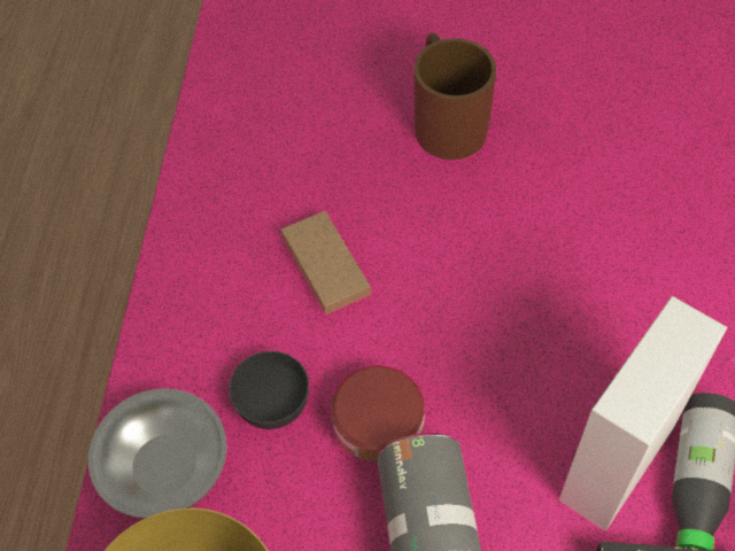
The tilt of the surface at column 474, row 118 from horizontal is 89 degrees.
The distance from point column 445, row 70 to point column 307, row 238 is 10 inches.
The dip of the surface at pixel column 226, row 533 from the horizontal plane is 84 degrees.
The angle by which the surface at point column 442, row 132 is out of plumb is 1 degree.
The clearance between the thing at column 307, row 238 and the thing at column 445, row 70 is 5 inches.
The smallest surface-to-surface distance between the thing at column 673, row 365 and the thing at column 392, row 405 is 5 inches.
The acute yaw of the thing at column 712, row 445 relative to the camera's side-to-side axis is 74 degrees.
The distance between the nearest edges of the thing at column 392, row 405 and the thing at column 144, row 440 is 4 inches.
